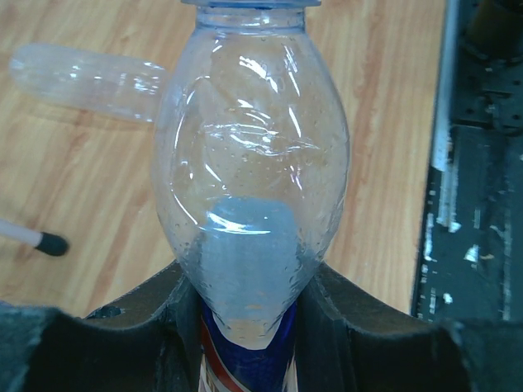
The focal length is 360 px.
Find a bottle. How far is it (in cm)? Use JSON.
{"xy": [251, 162], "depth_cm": 7.8}
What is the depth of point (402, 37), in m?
0.390
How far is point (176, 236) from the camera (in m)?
0.087
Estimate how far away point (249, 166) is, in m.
0.078
